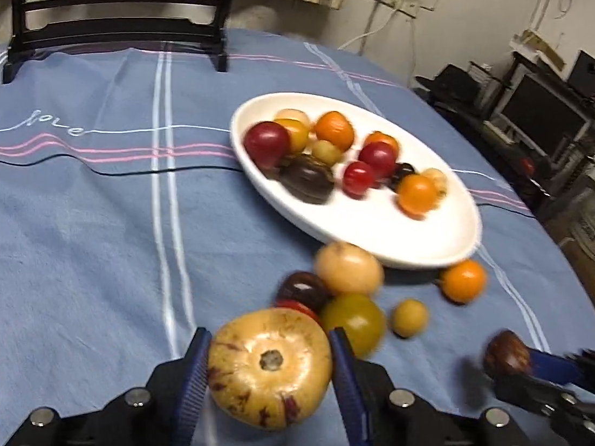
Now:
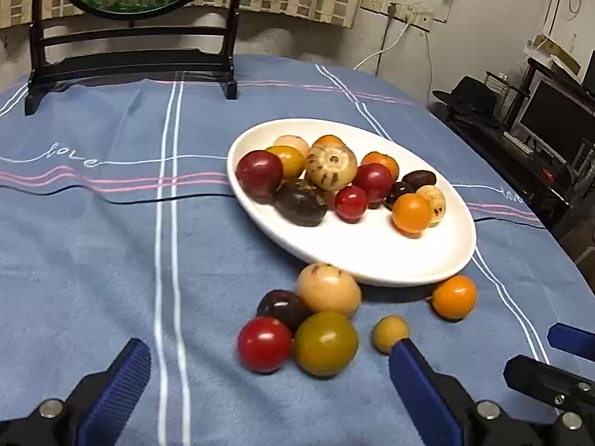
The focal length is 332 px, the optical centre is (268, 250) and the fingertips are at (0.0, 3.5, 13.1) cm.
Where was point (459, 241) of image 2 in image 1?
[464, 225]
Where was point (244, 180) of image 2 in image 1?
[252, 153]
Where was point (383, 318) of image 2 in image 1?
[402, 302]
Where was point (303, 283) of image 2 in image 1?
[326, 264]
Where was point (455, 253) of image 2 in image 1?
[462, 236]
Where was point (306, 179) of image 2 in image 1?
[312, 154]
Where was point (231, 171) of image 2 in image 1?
[236, 141]
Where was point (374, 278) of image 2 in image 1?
[391, 259]
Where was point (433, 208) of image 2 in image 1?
[437, 191]
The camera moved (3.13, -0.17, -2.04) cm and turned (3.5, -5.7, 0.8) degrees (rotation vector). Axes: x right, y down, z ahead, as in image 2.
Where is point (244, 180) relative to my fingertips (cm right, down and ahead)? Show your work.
Match in image 1: (252, 153)
Lens distortion: small
Corrected for the turn = (252, 153) rotated by (-3.5, 5.7, -0.8) degrees = (284, 175)
Disparity in x = 284 - 244 = 40 px
Pixels from centre = 284 - 268 = 16 px
Depth = (focal length * move right - pixels from centre * move ahead) / disparity = (332 * 3.13 - 16 * (-2.04)) / 40 = (1039.16 - (-32.64)) / 40 = 1071.8 / 40 = 26.8 cm
Right of the camera = (x - centre x) * depth / focal length = (244 - 268) * 26.8 / 332 = -1.9 cm
Down from the camera = (y - centre y) * depth / focal length = (180 - 250) * 26.8 / 332 = -5.7 cm
Offset = (right, down, depth) - fingertips = (-1.9, -5.7, 26.8) - (0.0, 3.5, 13.1) = (-1.9, -9.2, 13.7) cm
Is that point where the fingertips would close? no
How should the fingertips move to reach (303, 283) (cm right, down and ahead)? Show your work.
Match in image 1: (326, 264)
Lens distortion: small
Corrected for the turn = (326, 264) rotated by (-3.5, 5.7, -0.8) degrees = (361, 284)
Disparity in x = 361 - 303 = 58 px
Pixels from centre = 361 - 268 = 93 px
Depth = (focal length * move right - pixels from centre * move ahead) / disparity = (332 * 3.13 - 93 * (-2.04)) / 58 = (1039.16 - (-189.72)) / 58 = 1228.88 / 58 = 21.2 cm
Right of the camera = (x - centre x) * depth / focal length = (303 - 268) * 21.2 / 332 = 2.2 cm
Down from the camera = (y - centre y) * depth / focal length = (283 - 250) * 21.2 / 332 = 2.1 cm
Offset = (right, down, depth) - fingertips = (2.2, 2.1, 21.2) - (0.0, 3.5, 13.1) = (2.2, -1.4, 8.1) cm
Is that point where the fingertips would close? no
